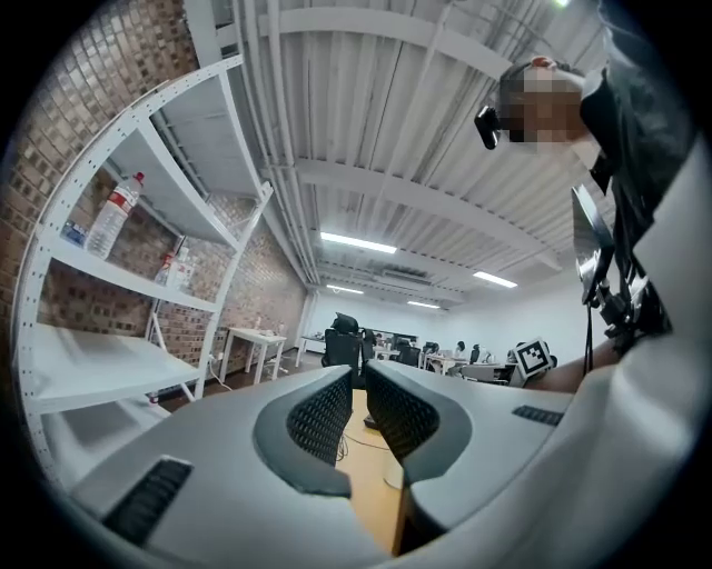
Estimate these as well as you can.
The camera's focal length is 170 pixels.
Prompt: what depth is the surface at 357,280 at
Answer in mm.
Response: 4557

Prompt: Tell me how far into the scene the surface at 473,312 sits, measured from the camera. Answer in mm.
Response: 4195

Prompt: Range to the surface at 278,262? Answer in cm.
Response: 293.6

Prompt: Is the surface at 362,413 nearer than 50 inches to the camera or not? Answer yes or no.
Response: Yes.

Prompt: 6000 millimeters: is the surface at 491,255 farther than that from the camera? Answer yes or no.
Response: No.

